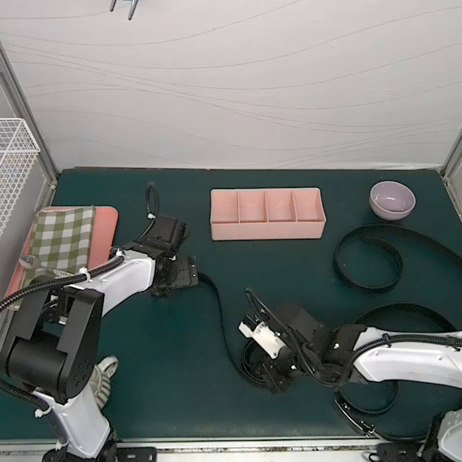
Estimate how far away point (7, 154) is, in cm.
71.0
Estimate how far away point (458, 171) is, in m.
1.242
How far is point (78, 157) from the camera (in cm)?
122.5
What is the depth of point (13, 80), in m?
1.006
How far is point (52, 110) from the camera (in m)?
1.099
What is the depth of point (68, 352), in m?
0.479
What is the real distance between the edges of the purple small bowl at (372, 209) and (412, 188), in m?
0.133
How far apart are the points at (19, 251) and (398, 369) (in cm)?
91.0
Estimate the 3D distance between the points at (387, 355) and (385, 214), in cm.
57.0
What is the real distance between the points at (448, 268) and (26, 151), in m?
0.983
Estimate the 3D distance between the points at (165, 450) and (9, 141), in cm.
63.1
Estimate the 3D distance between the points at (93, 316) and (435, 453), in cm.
56.4
